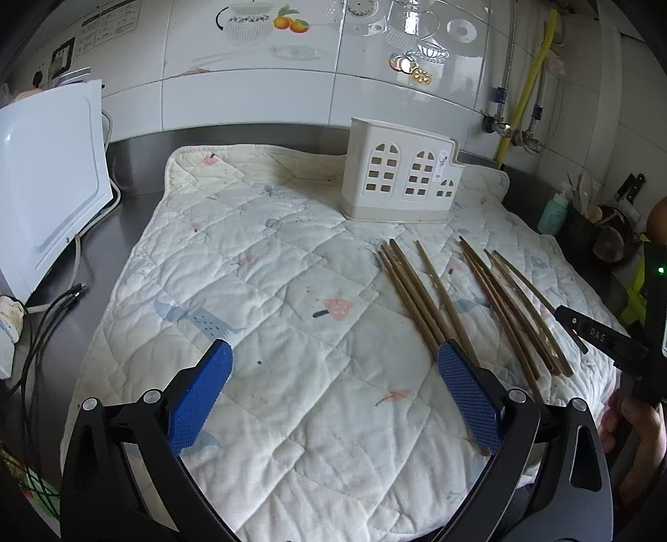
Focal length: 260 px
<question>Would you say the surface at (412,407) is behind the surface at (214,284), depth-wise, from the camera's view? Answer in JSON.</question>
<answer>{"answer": false}</answer>
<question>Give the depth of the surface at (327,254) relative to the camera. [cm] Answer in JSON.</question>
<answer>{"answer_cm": 29.2}</answer>
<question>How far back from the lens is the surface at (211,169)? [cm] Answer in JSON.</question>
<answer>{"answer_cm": 40.2}</answer>
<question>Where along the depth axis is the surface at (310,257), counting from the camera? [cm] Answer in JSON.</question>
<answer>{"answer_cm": 28.3}</answer>
